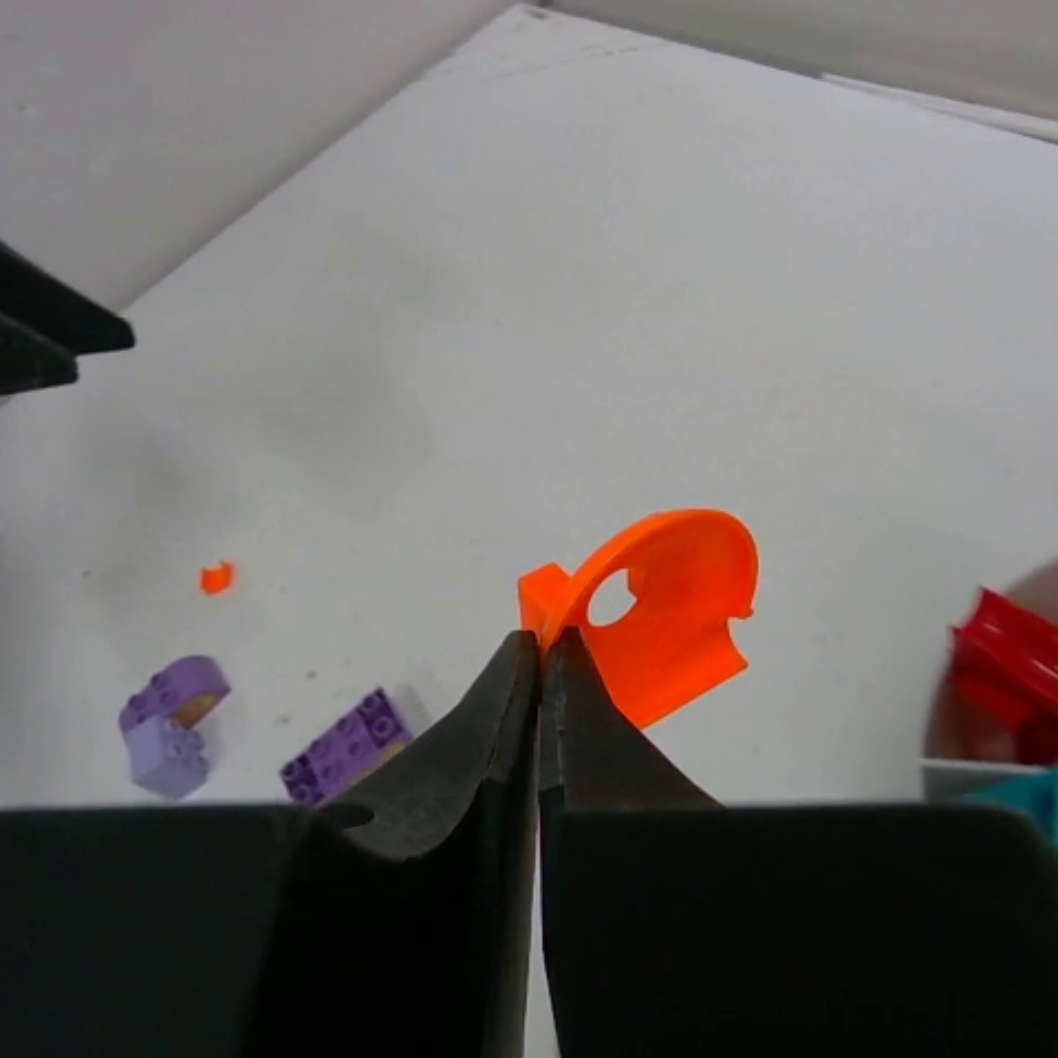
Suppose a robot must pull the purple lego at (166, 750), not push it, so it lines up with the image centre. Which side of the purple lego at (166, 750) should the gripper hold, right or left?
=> right
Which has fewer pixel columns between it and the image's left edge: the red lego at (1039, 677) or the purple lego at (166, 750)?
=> the purple lego
